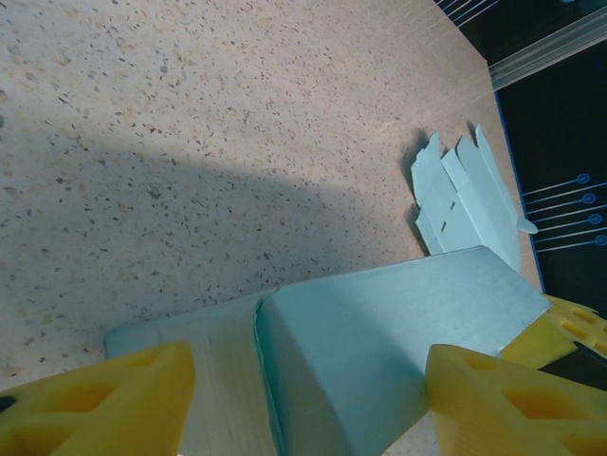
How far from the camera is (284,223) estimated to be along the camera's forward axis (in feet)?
0.773

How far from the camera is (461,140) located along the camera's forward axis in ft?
1.647

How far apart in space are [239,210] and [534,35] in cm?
73.6

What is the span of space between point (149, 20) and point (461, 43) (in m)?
0.598

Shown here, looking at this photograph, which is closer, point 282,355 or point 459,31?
point 282,355

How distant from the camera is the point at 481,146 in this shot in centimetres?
54.6

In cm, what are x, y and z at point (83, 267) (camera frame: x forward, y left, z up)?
(15.1, 9.0, -1.6)

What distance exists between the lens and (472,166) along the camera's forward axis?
19.92 inches

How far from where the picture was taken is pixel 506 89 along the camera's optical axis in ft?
2.453

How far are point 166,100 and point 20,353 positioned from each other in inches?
5.30

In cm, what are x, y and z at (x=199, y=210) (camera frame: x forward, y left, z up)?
(19.5, 5.5, 0.9)

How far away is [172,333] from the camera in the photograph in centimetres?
11.8

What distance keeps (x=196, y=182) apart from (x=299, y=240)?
77 mm

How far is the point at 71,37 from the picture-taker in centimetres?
17.0

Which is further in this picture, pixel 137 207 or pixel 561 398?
pixel 137 207

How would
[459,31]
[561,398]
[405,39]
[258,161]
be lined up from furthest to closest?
[459,31], [405,39], [258,161], [561,398]

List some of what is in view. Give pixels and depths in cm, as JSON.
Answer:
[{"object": "paper box", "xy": [398, 343], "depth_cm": 10.0}, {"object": "flat paper sheets", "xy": [469, 199], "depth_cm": 46.7}]

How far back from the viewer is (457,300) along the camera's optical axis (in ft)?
0.437
